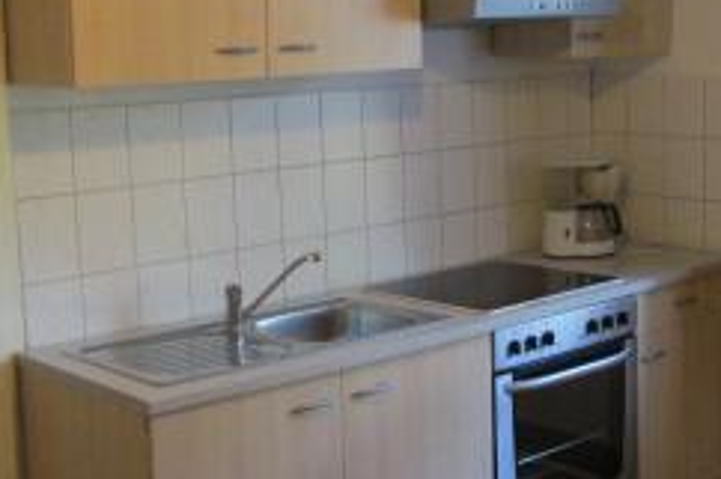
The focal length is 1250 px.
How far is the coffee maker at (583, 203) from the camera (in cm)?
390.8
